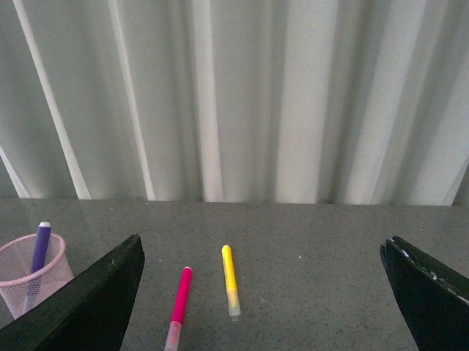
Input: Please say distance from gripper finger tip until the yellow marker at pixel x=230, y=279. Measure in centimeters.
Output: 36.4 centimeters
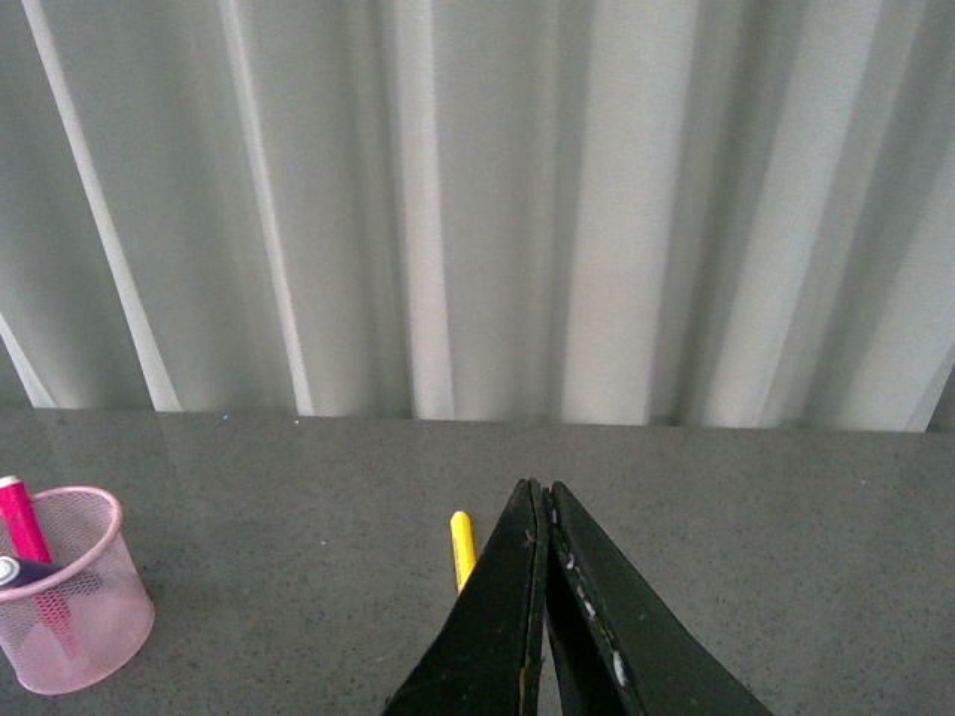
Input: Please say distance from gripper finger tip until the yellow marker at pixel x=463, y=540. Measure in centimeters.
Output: 38.3 centimeters
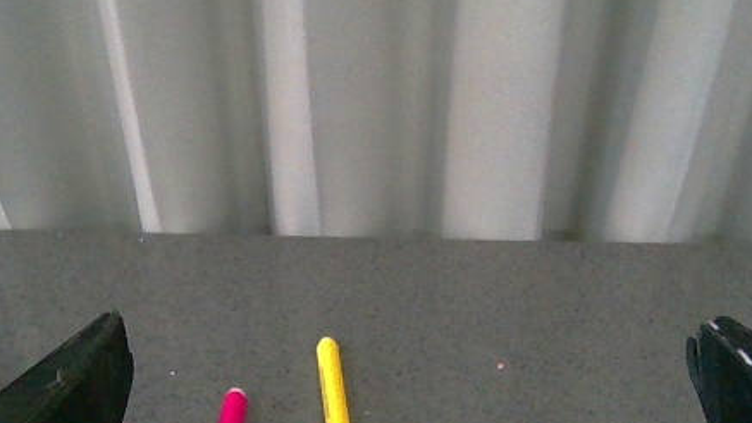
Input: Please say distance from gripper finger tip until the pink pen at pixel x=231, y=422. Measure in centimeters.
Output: 37.8 centimeters
